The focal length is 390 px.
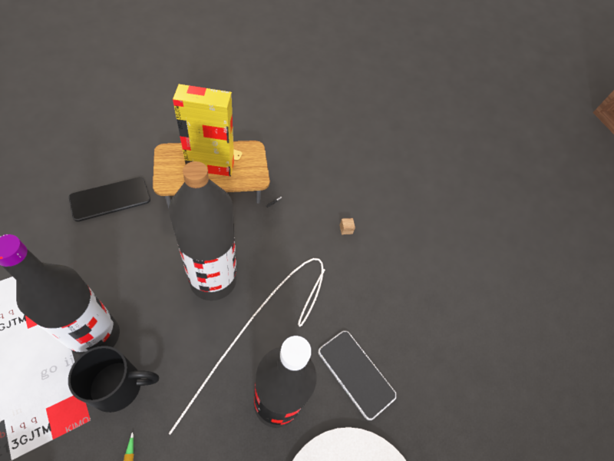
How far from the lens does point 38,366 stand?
629mm

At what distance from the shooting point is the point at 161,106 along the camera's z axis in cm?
97.6

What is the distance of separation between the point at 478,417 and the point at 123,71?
44.30 inches

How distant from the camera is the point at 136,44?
109.3 centimetres

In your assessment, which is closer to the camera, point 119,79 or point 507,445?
point 507,445

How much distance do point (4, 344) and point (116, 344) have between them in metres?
0.17

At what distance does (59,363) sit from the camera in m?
0.64

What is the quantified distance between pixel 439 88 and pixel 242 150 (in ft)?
2.18

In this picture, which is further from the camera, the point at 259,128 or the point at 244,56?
the point at 244,56

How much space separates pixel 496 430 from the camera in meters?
0.67

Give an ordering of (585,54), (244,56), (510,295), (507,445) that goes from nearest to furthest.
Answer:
(507,445)
(510,295)
(244,56)
(585,54)

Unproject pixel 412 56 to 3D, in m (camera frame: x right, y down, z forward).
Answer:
(0.332, -0.546, 1.235)

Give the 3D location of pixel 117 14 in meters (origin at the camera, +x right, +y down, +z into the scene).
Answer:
(-0.557, -0.636, 1.157)

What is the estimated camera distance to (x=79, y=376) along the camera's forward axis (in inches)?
22.61

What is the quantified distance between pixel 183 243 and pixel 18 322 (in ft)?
1.15

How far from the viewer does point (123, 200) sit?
2.646ft

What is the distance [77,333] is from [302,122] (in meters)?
0.70

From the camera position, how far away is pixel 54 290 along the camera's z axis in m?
0.48

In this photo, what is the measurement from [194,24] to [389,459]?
1.22 m

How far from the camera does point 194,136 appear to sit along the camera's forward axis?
2.348ft

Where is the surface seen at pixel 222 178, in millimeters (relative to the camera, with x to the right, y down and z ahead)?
(-171, -105, 798)

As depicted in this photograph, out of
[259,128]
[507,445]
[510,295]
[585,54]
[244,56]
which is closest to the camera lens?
[507,445]

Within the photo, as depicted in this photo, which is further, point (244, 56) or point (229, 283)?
point (244, 56)
